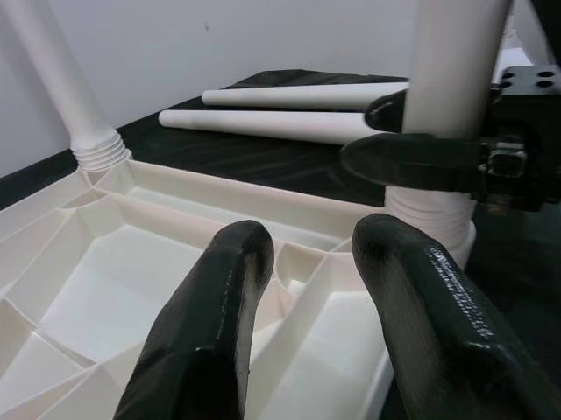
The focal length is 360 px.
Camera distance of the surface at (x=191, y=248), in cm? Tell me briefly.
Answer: It's roughly 27 centimeters from the lens.
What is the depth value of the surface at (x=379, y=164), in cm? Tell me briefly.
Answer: The camera is 16 centimeters from the surface at (x=379, y=164).
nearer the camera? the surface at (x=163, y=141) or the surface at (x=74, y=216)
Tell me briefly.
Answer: The surface at (x=74, y=216) is closer to the camera.
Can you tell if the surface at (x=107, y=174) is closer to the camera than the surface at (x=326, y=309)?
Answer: no
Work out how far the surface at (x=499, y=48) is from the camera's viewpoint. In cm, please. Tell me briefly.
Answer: Maybe 15 centimeters.
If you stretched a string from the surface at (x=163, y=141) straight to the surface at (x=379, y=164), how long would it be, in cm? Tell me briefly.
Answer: Approximately 43 centimeters.
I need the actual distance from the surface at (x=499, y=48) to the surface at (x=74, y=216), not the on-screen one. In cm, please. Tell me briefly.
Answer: approx 31 centimeters
